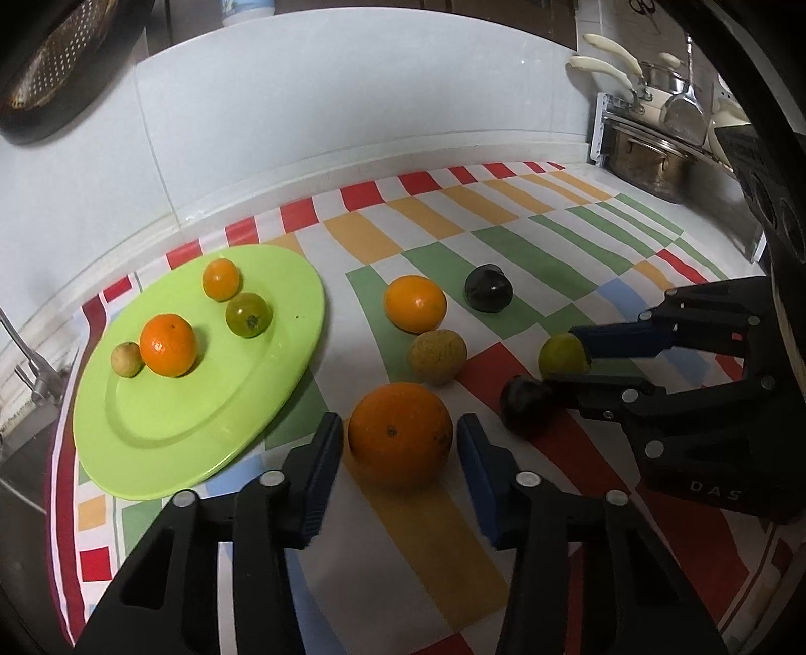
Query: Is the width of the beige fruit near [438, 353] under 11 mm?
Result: No
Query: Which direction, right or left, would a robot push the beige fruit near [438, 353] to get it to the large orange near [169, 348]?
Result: Left
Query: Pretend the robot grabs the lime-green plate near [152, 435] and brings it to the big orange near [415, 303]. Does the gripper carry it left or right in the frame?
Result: Right
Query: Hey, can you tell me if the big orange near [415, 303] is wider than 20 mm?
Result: Yes
